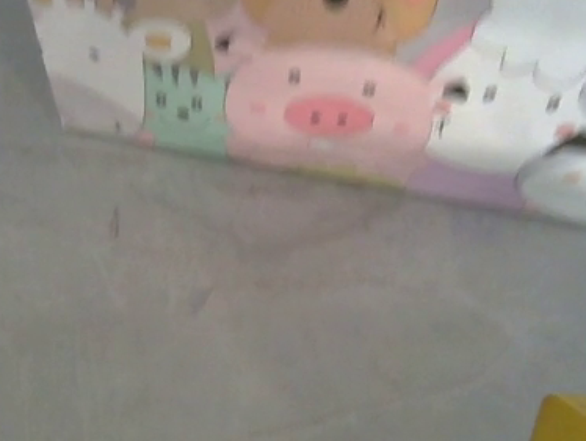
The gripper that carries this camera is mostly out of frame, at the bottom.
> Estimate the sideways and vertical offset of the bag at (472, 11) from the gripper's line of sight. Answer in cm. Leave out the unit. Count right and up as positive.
(6.8, 4.5)
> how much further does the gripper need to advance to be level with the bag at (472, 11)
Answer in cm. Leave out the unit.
10.1
